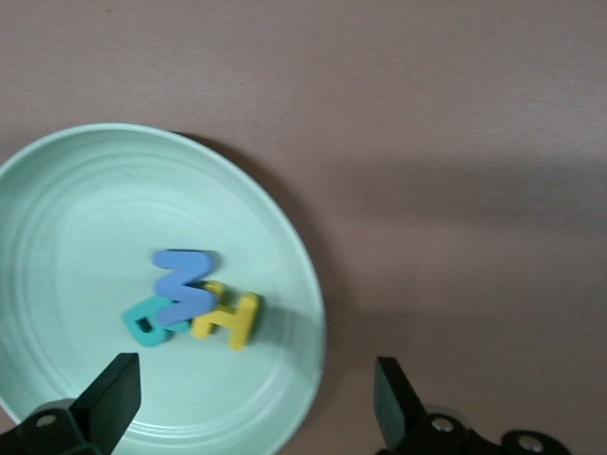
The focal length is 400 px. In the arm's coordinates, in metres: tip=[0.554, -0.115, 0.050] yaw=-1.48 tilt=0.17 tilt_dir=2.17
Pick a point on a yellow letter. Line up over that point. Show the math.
Yellow letter: pixel (228, 319)
Going straight down, the gripper lands at: (277, 326)
Gap right in the image ≈ -0.025 m
Gap up in the image ≈ 0.005 m
Image right, in the arm's axes = (cos(yaw), sin(yaw)) = (cos(-1.48), sin(-1.48)) = (0.091, -0.996)
Image up, in the arm's axes = (-sin(yaw), cos(yaw)) = (0.996, 0.091)
Move = gap right * image right + gap up * image up = -0.025 * (0.091, -0.996) + 0.005 * (0.996, 0.091) = (0.003, 0.025) m
New position = tip + move = (0.554, -0.115) + (0.003, 0.025) = (0.557, -0.090) m
Length of the move = sqrt(0.003^2 + 0.025^2) = 0.025 m
Lined up to begin with (within 0.02 m)? 0.025 >= 0.02, so no
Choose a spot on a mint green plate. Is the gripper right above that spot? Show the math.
Mint green plate: pixel (74, 221)
Going straight down, the gripper lands at: (277, 326)
Gap right in the image ≈ -0.113 m
Gap up in the image ≈ 0.056 m
Image right, in the arm's axes = (cos(yaw), sin(yaw)) = (cos(-1.48), sin(-1.48)) = (0.091, -0.996)
Image up, in the arm's axes = (-sin(yaw), cos(yaw)) = (0.996, 0.091)
Move = gap right * image right + gap up * image up = -0.113 * (0.091, -0.996) + 0.056 * (0.996, 0.091) = (0.045, 0.118) m
New position = tip + move = (0.554, -0.115) + (0.045, 0.118) = (0.599, 0.003) m
Length of the move = sqrt(0.045^2 + 0.118^2) = 0.126 m
Lined up (within 0.02 m)? 0.126 >= 0.02, so no
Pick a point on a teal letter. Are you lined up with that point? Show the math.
Teal letter: pixel (146, 323)
Going straight down, the gripper lands at: (277, 326)
Gap right in the image ≈ -0.073 m
Gap up in the image ≈ -0.001 m
Image right, in the arm's axes = (cos(yaw), sin(yaw)) = (cos(-1.48), sin(-1.48)) = (0.091, -0.996)
Image up, in the arm's axes = (-sin(yaw), cos(yaw)) = (0.996, 0.091)
Move = gap right * image right + gap up * image up = -0.073 * (0.091, -0.996) + (-0.001) * (0.996, 0.091) = (-0.008, 0.073) m
New position = tip + move = (0.554, -0.115) + (-0.008, 0.073) = (0.546, -0.042) m
Length of the move = sqrt((-0.008)^2 + 0.073^2) = 0.073 m
Lined up (within 0.02 m)? 0.073 >= 0.02, so no
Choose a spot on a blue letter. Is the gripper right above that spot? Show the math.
Blue letter: pixel (182, 278)
Going straight down, the gripper lands at: (277, 326)
Gap right in the image ≈ -0.047 m
Gap up in the image ≈ 0.028 m
Image right, in the arm's axes = (cos(yaw), sin(yaw)) = (cos(-1.48), sin(-1.48)) = (0.091, -0.996)
Image up, in the arm's axes = (-sin(yaw), cos(yaw)) = (0.996, 0.091)
Move = gap right * image right + gap up * image up = -0.047 * (0.091, -0.996) + 0.028 * (0.996, 0.091) = (0.024, 0.049) m
New position = tip + move = (0.554, -0.115) + (0.024, 0.049) = (0.578, -0.066) m
Length of the move = sqrt(0.024^2 + 0.049^2) = 0.055 m
Lined up (within 0.02 m)? 0.055 >= 0.02, so no
